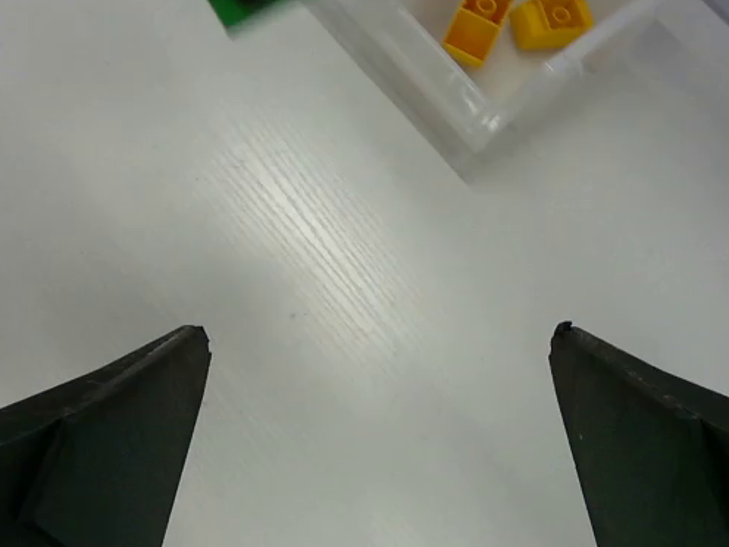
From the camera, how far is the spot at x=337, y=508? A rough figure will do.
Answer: That's 31 centimetres.
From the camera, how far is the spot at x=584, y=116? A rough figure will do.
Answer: That's 42 centimetres.
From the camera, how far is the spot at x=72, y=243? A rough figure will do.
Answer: That's 34 centimetres.
